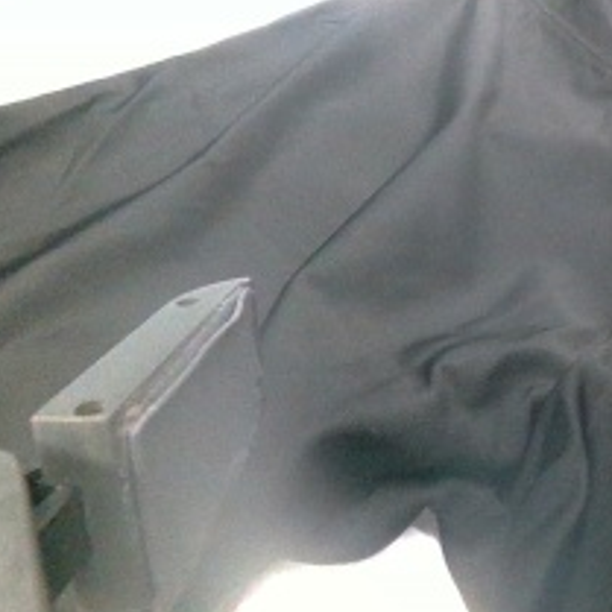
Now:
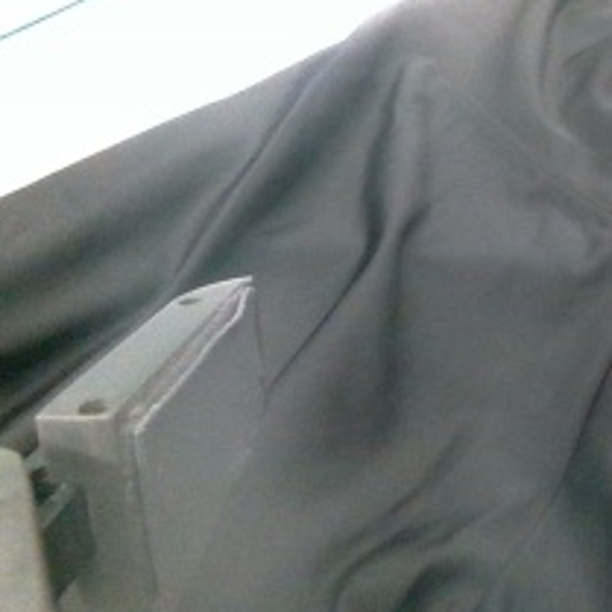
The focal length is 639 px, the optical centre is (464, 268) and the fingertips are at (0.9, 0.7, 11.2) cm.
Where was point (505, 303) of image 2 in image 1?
[569, 176]
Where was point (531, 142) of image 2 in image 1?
[601, 46]
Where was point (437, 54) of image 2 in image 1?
out of view
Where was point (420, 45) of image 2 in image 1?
out of view
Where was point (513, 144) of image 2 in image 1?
[584, 47]
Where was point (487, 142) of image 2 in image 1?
[559, 43]
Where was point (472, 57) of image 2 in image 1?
out of view
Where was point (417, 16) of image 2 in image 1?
out of view
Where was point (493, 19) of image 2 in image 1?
out of view
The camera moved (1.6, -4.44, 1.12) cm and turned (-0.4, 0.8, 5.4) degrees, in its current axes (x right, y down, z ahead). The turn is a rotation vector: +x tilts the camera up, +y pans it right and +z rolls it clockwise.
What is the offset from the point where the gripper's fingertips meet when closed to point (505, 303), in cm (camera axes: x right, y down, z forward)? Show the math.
In image 1: (569, 176)
Lens distortion: small
With the camera's turn undone = (569, 176) rotated by (0.4, -0.8, -5.4) degrees = (551, 163)
Parallax in y = 163 - 303 = -140 px
Pixels from centre = 163 - 268 = -105 px
Depth = (focal length * move down - pixels from centre * move ahead) / parallax = (639 * (-4.44) - (-105) * 1.12) / (-140) = (-2837.16 - (-117.6)) / (-140) = -2719.56 / (-140) = 19.4 cm
Right of the camera = (x - centre x) * depth / focal length = (505 - 464) * 19.4 / 639 = 1.2 cm
Down from the camera = (y - centre y) * depth / focal length = (303 - 268) * 19.4 / 639 = 1.1 cm
Offset = (right, down, depth) - fingertips = (1.2, 1.1, 19.4) - (0.9, 0.7, 11.2) = (0.3, 0.4, 8.2) cm
Between the fingers? no
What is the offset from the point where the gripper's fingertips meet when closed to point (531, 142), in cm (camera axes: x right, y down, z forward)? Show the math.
In image 1: (601, 46)
Lens distortion: small
With the camera's turn undone = (601, 46) rotated by (0.4, -0.8, -5.4) degrees = (570, 30)
Parallax in y = 30 - 142 = -112 px
Pixels from centre = 30 - 268 = -238 px
Depth = (focal length * move down - pixels from centre * move ahead) / parallax = (639 * (-4.44) - (-238) * 1.12) / (-112) = (-2837.16 - (-266.56)) / (-112) = -2570.6 / (-112) = 23.0 cm
Right of the camera = (x - centre x) * depth / focal length = (531 - 464) * 23.0 / 639 = 2.4 cm
Down from the camera = (y - centre y) * depth / focal length = (142 - 268) * 23.0 / 639 = -4.5 cm
Offset = (right, down, depth) - fingertips = (2.4, -4.5, 23.0) - (0.9, 0.7, 11.2) = (1.5, -5.2, 11.8) cm
Between the fingers? no
